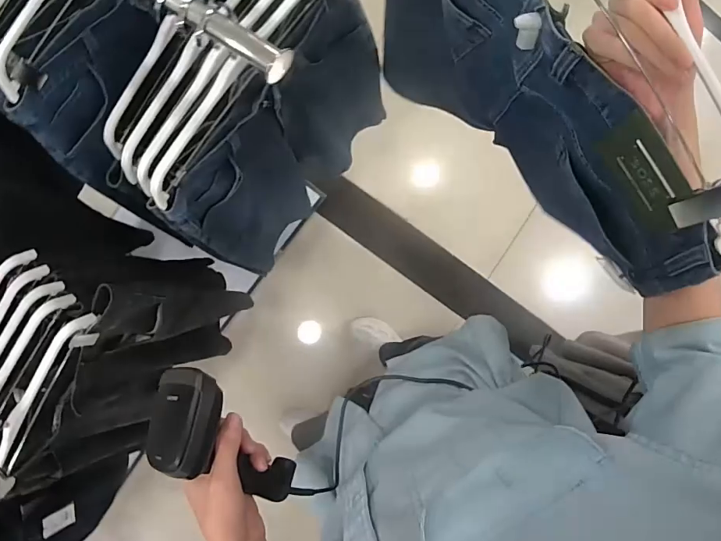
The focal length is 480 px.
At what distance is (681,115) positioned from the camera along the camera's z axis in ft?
0.943

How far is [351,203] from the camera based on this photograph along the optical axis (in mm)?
1591

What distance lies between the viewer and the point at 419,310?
1.553 m

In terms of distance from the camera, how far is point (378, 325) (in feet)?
5.236

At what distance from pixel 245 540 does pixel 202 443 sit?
0.099 metres

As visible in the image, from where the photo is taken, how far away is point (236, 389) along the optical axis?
1694 mm

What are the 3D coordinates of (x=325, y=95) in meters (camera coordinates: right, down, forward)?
(-0.058, -0.287, 0.757)

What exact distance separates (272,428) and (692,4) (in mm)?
1602

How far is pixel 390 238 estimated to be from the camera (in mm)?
1566

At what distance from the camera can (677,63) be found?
23.7 cm

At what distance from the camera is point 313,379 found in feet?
5.465

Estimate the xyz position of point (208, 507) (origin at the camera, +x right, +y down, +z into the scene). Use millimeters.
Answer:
(-129, 205, 362)

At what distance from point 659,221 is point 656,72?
0.108 meters

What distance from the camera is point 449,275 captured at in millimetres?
1535

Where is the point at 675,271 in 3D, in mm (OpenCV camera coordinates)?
(233, 5, 302)
